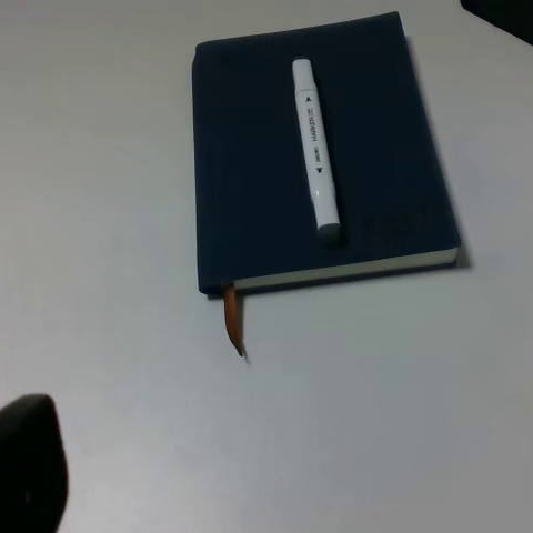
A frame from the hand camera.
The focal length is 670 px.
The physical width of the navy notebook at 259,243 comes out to 15.4 centimetres.
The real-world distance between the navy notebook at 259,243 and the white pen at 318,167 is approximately 6.0 centimetres.
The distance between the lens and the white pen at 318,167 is 41.2 centimetres.
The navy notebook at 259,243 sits 40.2 centimetres from the camera.
